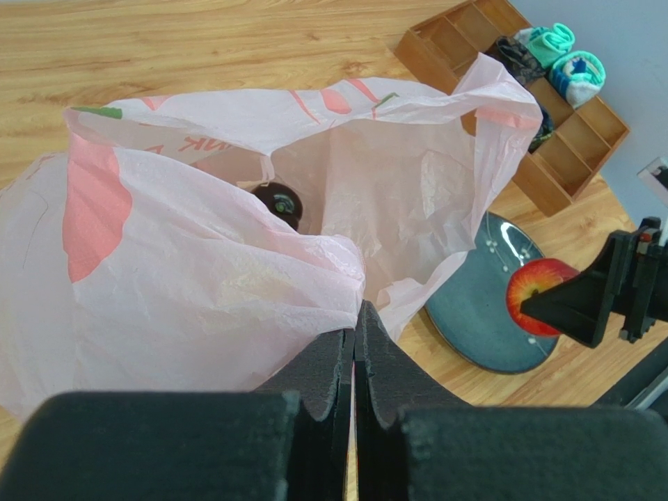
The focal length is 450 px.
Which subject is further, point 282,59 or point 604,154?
point 604,154

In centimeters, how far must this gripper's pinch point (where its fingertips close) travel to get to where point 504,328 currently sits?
44.6

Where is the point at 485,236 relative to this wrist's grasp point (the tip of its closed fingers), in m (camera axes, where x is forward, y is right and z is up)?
(0.435, 0.192, 0.039)

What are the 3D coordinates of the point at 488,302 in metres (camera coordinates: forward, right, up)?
(0.549, 0.191, -0.064)

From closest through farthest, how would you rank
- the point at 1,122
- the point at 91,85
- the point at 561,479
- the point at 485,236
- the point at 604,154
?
the point at 561,479 < the point at 1,122 < the point at 91,85 < the point at 485,236 < the point at 604,154

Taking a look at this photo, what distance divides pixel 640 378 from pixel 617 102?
46.3 cm

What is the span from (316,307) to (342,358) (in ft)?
0.084

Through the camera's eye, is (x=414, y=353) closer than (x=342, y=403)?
No

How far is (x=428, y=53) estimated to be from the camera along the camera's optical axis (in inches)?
25.59

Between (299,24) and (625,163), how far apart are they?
1.977 feet

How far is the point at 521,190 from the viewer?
0.664 meters

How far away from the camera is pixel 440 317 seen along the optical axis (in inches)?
19.90

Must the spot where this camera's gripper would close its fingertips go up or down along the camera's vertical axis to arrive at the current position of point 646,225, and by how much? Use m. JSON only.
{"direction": "up", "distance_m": 0.043}

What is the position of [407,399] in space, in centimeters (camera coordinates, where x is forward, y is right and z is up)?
(7.5, 1.2, -2.5)

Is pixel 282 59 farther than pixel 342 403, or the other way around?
pixel 282 59

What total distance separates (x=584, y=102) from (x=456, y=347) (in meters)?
0.494

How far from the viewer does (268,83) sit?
58.3cm

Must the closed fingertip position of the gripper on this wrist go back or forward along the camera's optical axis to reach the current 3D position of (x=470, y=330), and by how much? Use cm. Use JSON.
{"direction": "forward", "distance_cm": 37.2}

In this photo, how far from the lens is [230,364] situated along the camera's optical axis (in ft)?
0.405

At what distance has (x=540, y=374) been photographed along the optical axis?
0.543 metres

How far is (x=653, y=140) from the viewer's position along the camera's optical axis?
726 millimetres

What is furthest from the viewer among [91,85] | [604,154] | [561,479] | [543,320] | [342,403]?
[604,154]

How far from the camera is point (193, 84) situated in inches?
21.47

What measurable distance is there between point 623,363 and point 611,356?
22mm

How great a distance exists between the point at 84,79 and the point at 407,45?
42.9 cm

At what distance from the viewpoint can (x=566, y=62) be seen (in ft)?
2.290

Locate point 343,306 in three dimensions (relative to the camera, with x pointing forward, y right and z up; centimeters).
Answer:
(12.1, 0.3, -1.5)
